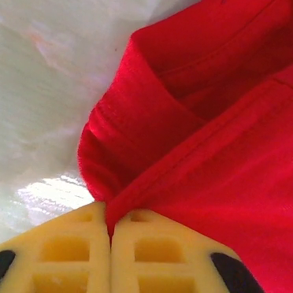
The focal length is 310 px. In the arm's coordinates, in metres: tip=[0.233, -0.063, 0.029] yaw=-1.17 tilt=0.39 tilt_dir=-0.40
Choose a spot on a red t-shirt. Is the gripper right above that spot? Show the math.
Red t-shirt: at (249, 175)
Spot straight below the gripper: (108, 196)
Offset right in the picture ≈ 0.049 m
Offset up in the picture ≈ 0.002 m
Picture right, in the arm's axes = (cos(yaw), sin(yaw)) = (cos(-1.17), sin(-1.17)) = (0.390, -0.921)
Picture up, in the arm's axes = (-sin(yaw), cos(yaw)) = (0.921, 0.390)
Move = offset right * picture right + offset up * picture up = 0.049 * (0.390, -0.921) + 0.002 * (0.921, 0.390) = (0.021, -0.044) m
Goal = tip + move = (0.233, -0.063) + (0.021, -0.044) = (0.254, -0.107) m
Length of the move = sqrt(0.021^2 + (-0.044)^2) = 0.049 m
Lined up (within 0.02 m)? 0.049 >= 0.02, so no
